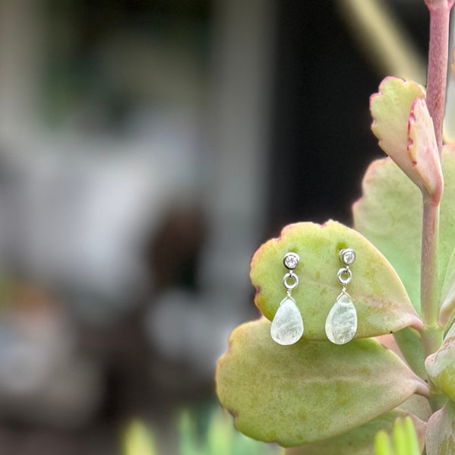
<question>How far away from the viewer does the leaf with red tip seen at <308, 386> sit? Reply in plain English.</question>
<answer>Around 341 mm.</answer>
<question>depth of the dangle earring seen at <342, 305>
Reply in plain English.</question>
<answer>I'd say 324 mm.</answer>
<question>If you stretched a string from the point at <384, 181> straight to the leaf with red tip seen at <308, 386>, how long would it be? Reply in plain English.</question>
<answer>roughly 68 mm</answer>
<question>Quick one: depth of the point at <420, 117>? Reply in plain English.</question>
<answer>The depth is 304 mm.</answer>
